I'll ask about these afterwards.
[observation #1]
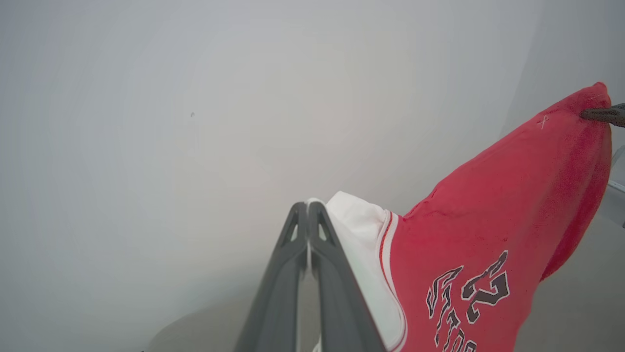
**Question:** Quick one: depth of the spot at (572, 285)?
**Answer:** roughly 449 mm

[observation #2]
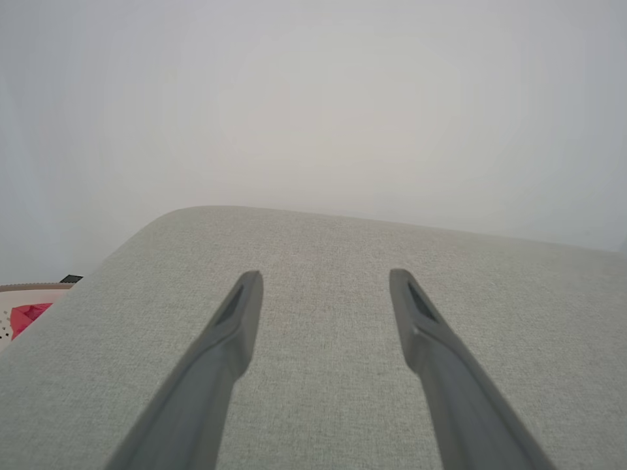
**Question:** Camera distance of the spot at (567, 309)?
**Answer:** roughly 312 mm

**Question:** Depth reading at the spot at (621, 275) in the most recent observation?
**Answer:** roughly 376 mm

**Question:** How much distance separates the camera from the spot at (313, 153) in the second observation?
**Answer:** roughly 644 mm

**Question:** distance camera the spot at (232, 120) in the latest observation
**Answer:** roughly 628 mm

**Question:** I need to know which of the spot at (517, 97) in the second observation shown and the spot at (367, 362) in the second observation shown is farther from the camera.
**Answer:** the spot at (517, 97) in the second observation shown

